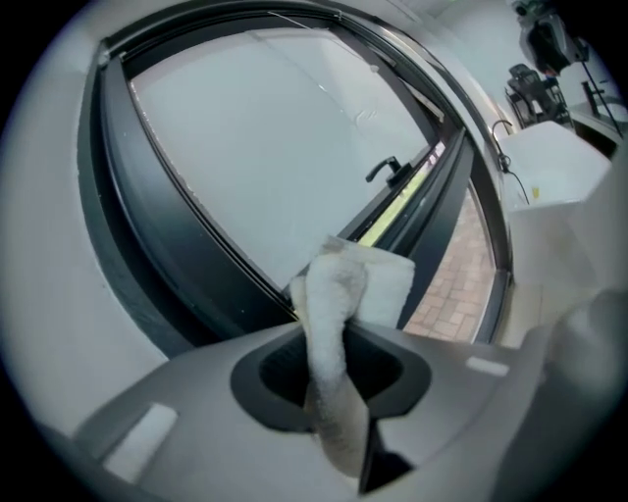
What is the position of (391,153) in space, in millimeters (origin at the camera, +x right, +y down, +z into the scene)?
(203, -266, 349)

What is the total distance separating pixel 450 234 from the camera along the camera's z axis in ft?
0.553

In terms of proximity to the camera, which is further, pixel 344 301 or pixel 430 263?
pixel 430 263

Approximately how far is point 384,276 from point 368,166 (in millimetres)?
311

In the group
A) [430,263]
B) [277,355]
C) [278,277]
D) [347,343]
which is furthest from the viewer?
[278,277]

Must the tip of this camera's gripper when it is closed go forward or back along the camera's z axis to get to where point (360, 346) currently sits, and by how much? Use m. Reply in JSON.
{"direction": "back", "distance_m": 0.030}

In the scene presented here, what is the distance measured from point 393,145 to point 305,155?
0.291 m

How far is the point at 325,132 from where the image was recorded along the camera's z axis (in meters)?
0.273

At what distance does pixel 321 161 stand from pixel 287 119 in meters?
0.117

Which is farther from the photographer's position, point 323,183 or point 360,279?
point 323,183

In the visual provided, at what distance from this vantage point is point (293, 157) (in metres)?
0.248

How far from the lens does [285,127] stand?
0.240m

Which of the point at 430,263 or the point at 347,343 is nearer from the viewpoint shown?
the point at 347,343

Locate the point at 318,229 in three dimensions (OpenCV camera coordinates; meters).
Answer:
(0.000, -0.033, 0.263)

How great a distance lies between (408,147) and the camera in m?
0.380

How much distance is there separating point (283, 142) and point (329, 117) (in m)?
0.145

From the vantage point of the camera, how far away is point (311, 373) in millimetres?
89

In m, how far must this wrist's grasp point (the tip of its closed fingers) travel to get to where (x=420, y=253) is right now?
0.115

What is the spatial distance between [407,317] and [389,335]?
84 millimetres

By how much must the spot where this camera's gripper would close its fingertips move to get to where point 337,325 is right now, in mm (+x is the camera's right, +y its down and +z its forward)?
(5, -1, -17)

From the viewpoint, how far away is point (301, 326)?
9.4 cm

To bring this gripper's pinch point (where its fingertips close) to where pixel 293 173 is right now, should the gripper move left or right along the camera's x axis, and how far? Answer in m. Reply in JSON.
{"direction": "left", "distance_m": 0.052}

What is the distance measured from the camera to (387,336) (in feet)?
0.242

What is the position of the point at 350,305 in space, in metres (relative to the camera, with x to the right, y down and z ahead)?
(0.023, 0.041, 0.100)

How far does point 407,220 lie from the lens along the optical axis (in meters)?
0.148

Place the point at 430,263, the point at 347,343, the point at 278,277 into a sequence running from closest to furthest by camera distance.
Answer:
the point at 347,343 → the point at 430,263 → the point at 278,277

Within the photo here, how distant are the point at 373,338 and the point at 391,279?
4.7 cm
